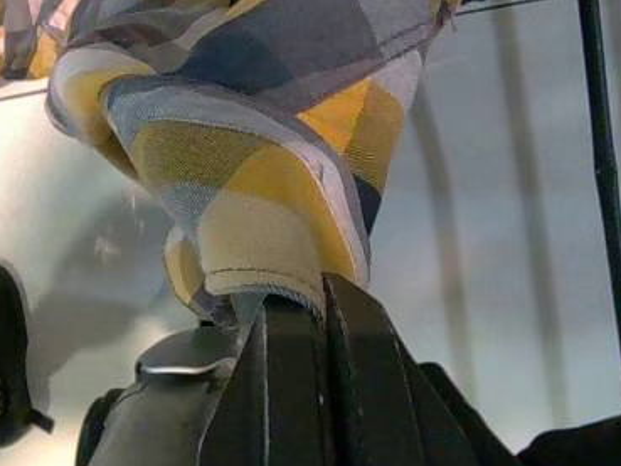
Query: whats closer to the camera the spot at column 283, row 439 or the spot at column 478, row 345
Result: The closer one is the spot at column 283, row 439.
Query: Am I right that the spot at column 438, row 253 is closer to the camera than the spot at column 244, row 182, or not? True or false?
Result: False
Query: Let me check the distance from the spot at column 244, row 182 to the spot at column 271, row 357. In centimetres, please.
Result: The distance is about 4.5 centimeters.
